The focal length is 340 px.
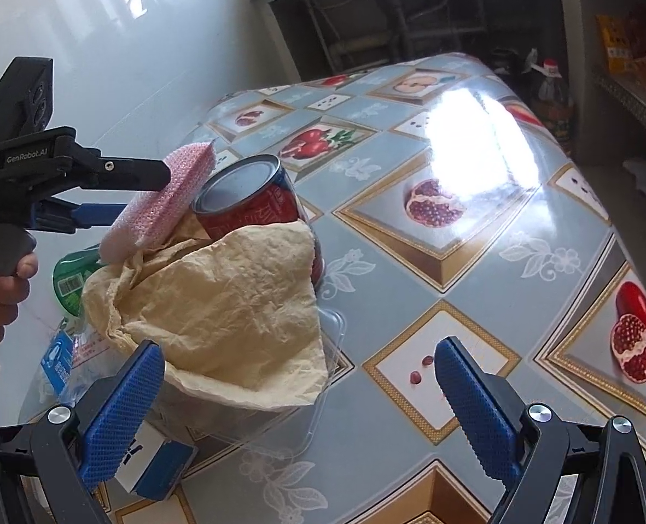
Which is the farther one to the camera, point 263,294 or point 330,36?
point 330,36

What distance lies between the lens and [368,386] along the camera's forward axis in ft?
0.60

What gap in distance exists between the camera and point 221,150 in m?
0.49

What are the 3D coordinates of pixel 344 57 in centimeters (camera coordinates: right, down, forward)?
(11.7, -96.6, 137.9)

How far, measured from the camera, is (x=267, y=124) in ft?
1.68

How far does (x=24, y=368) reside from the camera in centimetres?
28.8

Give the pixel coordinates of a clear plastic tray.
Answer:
[291,428]

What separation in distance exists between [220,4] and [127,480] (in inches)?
40.76

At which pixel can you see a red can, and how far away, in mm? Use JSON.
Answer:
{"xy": [259, 215], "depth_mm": 187}

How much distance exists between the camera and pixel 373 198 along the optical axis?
298 millimetres

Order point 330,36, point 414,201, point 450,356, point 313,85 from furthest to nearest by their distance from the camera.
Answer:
point 330,36, point 313,85, point 414,201, point 450,356

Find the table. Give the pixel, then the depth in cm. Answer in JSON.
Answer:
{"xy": [482, 242], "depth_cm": 22.3}

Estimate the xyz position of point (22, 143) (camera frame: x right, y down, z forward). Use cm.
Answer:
(-14.5, -5.7, 10.6)

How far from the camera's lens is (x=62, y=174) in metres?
0.13

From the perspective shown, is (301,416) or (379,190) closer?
(301,416)

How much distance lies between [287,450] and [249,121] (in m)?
0.52

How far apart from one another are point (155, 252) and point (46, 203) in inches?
4.60

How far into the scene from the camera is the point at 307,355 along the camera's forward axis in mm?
159

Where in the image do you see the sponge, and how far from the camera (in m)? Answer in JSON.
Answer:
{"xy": [161, 215], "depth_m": 0.170}

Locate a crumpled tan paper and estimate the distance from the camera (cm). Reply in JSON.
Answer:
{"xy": [214, 313], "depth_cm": 14.9}

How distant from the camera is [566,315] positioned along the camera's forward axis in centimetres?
16.1

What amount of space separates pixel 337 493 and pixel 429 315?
11.9 centimetres

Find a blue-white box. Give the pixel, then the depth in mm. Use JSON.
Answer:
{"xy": [149, 461], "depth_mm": 148}
